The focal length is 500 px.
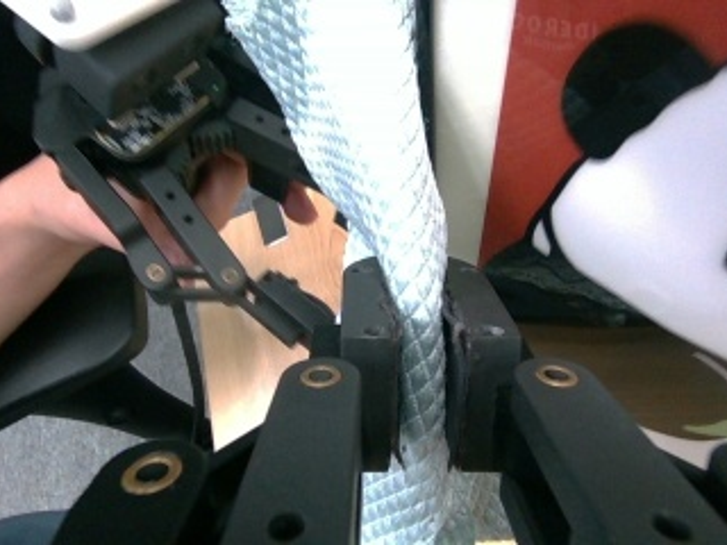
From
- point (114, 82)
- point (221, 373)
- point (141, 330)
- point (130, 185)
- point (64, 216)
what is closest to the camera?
point (114, 82)

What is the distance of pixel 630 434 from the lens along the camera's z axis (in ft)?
0.189

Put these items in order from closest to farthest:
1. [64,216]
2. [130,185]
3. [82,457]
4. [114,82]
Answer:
[114,82]
[130,185]
[64,216]
[82,457]

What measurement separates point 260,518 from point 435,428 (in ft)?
0.151

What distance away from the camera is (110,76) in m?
0.140

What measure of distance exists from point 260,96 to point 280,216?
217mm

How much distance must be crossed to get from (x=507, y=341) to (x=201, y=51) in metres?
0.148

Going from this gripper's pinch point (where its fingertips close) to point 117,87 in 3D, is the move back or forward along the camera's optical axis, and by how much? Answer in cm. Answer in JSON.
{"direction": "forward", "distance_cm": 3.1}

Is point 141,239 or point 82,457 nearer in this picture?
point 141,239

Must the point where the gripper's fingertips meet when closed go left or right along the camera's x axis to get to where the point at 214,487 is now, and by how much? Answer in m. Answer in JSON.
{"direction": "left", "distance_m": 0.028}

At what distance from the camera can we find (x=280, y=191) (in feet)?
0.715

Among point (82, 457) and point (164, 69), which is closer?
point (164, 69)

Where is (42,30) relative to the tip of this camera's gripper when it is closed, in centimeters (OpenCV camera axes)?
(-8.8, -6.5, 0.7)

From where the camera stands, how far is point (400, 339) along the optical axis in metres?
0.082

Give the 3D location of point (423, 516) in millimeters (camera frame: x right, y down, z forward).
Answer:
(11, 46, 93)

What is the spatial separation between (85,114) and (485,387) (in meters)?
0.151

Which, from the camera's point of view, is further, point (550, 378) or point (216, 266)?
point (216, 266)

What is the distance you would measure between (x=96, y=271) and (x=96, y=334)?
4.4 centimetres

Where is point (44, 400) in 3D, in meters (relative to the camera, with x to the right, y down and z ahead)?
(-0.193, 0.078, 0.299)

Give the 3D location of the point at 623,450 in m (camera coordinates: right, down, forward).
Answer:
(0.029, 0.020, 0.055)

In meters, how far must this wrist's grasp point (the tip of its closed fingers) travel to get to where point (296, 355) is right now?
0.247

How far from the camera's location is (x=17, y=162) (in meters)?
1.232

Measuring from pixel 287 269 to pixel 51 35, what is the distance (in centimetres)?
26.4

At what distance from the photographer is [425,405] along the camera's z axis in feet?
0.282

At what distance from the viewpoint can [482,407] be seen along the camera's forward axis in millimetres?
76

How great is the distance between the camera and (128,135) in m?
0.158

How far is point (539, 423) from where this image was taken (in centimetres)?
6.1
